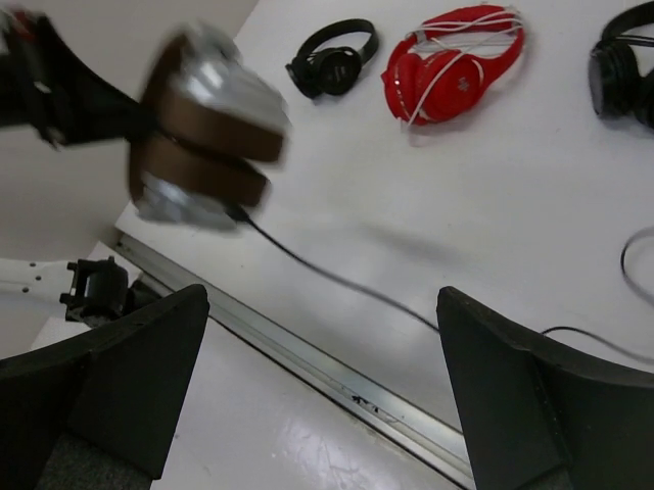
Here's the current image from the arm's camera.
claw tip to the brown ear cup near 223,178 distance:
12.4 cm
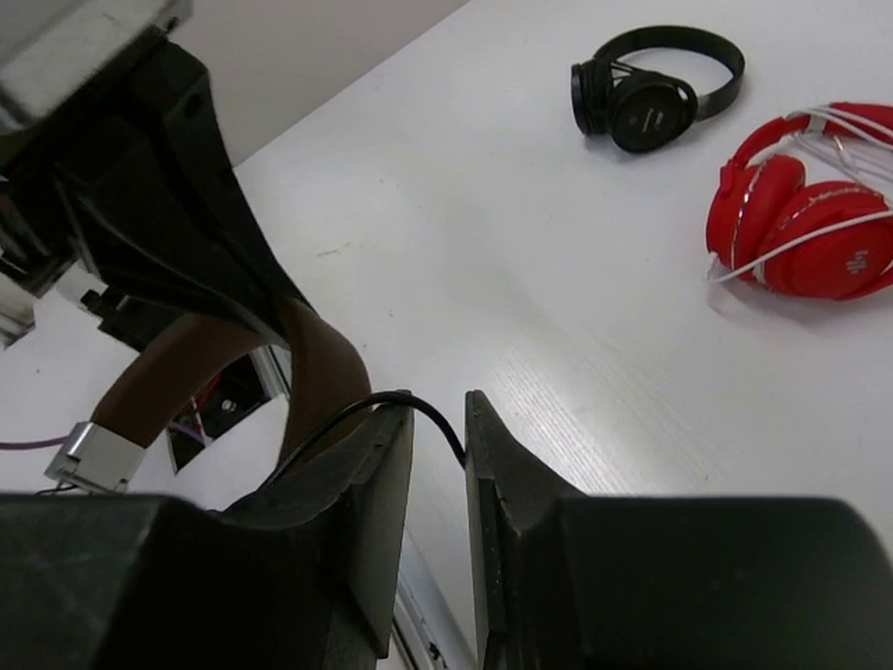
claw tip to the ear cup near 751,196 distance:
32.5 cm
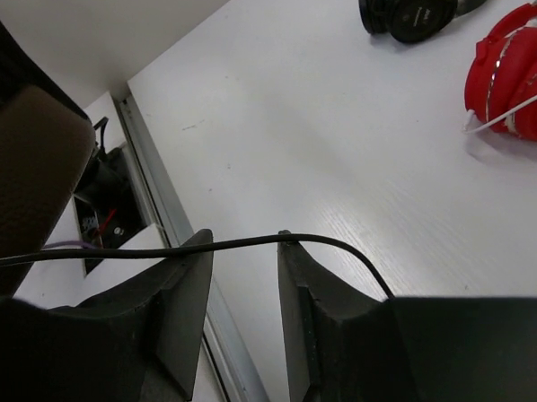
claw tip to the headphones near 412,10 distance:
39.8 cm
